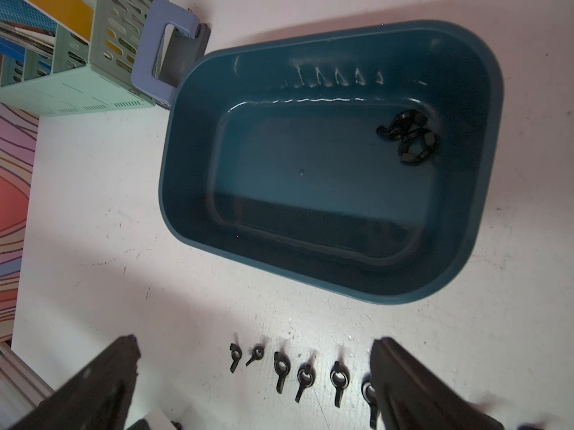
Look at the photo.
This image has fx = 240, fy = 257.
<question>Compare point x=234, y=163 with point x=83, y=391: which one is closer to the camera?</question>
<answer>point x=83, y=391</answer>
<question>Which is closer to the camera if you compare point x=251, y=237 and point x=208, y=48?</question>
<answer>point x=251, y=237</answer>
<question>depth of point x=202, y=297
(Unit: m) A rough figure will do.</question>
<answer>0.28 metres</answer>
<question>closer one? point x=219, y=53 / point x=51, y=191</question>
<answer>point x=219, y=53</answer>
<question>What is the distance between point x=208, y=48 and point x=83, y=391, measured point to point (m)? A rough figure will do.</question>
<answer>0.34 metres</answer>
